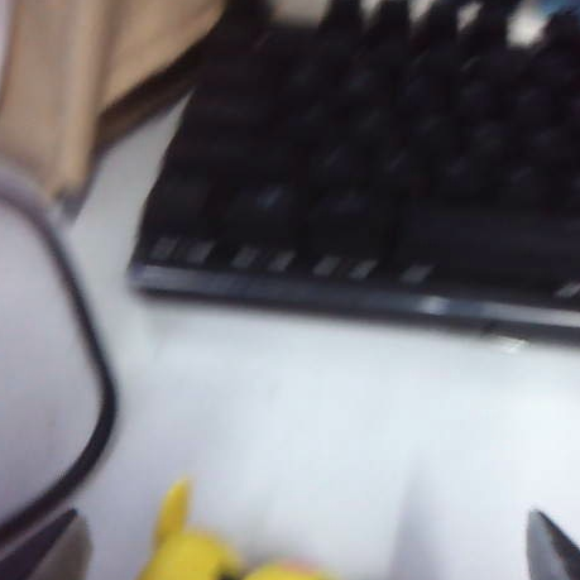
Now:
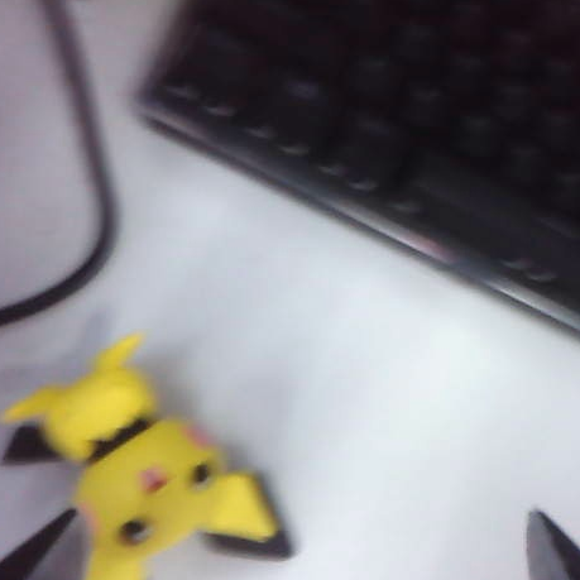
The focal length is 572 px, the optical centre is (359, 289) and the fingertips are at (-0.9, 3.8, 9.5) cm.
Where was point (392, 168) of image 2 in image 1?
[379, 237]
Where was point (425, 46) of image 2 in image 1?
[384, 123]
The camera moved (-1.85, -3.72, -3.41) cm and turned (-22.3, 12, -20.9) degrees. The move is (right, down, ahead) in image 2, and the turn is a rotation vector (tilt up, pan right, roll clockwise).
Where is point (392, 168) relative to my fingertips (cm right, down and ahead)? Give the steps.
In image 1: (379, 237)
Lens distortion: small
Corrected for the turn = (379, 237) rotated by (22.3, -12, 20.9) degrees = (319, -17)
Disparity in y = -17 - 168 = -185 px
Pixels from centre = -17 - 289 = -306 px
Depth = (focal length * move down - pixels from centre * move ahead) / disparity = (572 * (-3.72) - (-306) * (-3.41)) / (-185) = (-2127.84 - 1043.46) / (-185) = -3171.3 / (-185) = 17.1 cm
Right of the camera = (x - centre x) * depth / focal length = (392 - 359) * 17.1 / 572 = 1.0 cm
Down from the camera = (y - centre y) * depth / focal length = (168 - 289) * 17.1 / 572 = -3.6 cm
From the fingertips = (right, down, depth) - fingertips = (1.0, -3.6, 17.1) - (-0.9, 3.8, 9.5) = (1.9, -7.4, 7.6) cm
Between the fingers? no
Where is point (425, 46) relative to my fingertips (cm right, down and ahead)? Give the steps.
In image 1: (384, 123)
Lens distortion: small
Corrected for the turn = (384, 123) rotated by (22.3, -12, 20.9) degrees = (375, -159)
Disparity in y = -159 - 46 = -205 px
Pixels from centre = -159 - 289 = -448 px
Depth = (focal length * move down - pixels from centre * move ahead) / disparity = (572 * (-3.72) - (-448) * (-3.41)) / (-205) = (-2127.84 - 1527.68) / (-205) = -3655.52 / (-205) = 17.8 cm
Right of the camera = (x - centre x) * depth / focal length = (425 - 359) * 17.8 / 572 = 2.1 cm
Down from the camera = (y - centre y) * depth / focal length = (46 - 289) * 17.8 / 572 = -7.6 cm
From the fingertips = (right, down, depth) - fingertips = (2.1, -7.6, 17.8) - (-0.9, 3.8, 9.5) = (3.0, -11.4, 8.3) cm
Between the fingers? no
